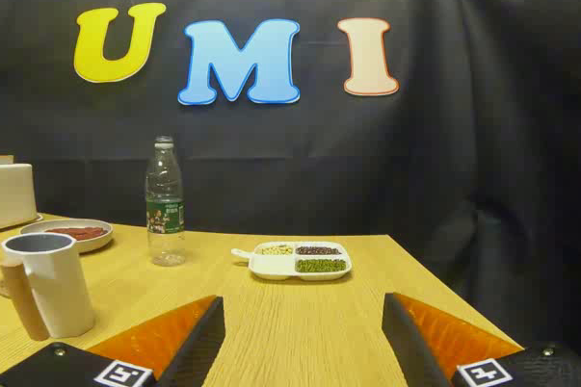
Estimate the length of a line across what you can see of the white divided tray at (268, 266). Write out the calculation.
Real size ≈ 15.1 cm
Edges: (248, 260), (351, 260)
Apparent size = 351 - 248 = 103 px
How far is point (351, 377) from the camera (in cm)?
20.0
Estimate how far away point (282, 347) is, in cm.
24.8
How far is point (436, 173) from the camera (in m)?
0.895
